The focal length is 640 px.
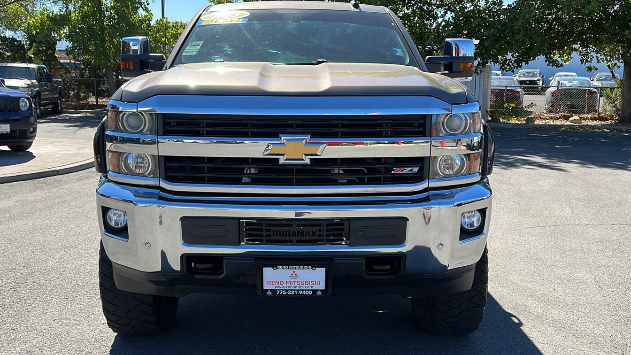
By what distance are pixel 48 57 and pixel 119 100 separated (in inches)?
1148

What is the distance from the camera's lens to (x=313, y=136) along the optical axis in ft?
10.2

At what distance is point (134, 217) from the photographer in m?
3.12

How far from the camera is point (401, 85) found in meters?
3.29

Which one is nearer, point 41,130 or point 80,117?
point 41,130

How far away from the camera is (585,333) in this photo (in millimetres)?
3943

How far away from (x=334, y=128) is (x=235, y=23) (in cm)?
202

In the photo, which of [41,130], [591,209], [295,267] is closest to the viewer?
[295,267]

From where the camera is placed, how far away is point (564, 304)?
4.47 metres

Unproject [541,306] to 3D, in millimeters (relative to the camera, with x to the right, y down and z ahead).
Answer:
(1545, 882, 4423)

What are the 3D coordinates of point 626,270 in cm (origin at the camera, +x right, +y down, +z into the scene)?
(253, 76, 528)

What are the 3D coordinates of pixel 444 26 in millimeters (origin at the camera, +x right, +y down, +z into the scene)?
(4453, -5237, 22344)

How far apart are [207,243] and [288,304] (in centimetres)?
145

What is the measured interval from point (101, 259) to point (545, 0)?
20.0 metres

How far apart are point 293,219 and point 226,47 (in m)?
1.89

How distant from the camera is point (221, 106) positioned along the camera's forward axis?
3.07 metres

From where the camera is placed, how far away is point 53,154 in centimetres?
1198

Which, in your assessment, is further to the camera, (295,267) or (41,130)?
(41,130)

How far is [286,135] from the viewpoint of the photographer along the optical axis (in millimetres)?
3088

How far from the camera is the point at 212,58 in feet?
14.3

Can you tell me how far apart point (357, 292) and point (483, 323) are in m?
1.30

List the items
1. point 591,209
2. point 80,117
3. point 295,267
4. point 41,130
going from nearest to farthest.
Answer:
point 295,267, point 591,209, point 41,130, point 80,117

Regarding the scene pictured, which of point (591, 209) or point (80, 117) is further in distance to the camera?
point (80, 117)
